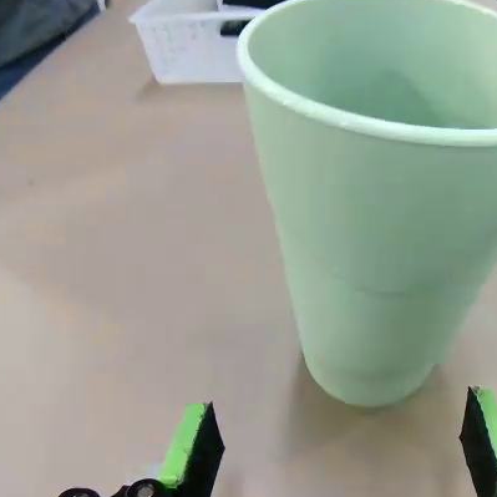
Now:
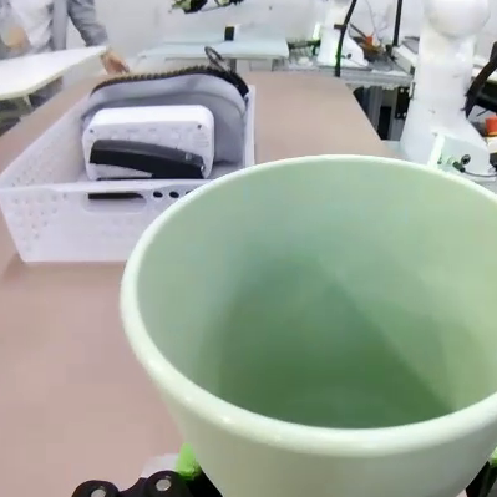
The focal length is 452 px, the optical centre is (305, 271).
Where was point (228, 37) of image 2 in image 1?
out of view
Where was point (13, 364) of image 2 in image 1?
[147, 161]
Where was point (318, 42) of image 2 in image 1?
out of view
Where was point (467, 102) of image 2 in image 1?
out of view
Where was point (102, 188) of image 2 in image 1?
[237, 16]
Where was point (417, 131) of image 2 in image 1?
out of view
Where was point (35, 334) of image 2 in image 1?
[169, 138]
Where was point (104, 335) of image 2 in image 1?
[231, 139]
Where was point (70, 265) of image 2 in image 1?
[202, 87]
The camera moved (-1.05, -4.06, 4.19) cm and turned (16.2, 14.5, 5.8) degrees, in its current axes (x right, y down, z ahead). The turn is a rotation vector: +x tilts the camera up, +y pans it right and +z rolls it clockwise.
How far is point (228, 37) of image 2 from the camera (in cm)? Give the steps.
In image 1: out of view, so can't triangulate
Depth ~ 176.5 cm
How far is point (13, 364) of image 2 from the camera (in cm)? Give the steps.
In image 1: (147, 161)
Lens distortion: too large to triangulate
Depth ~ 25.0 cm
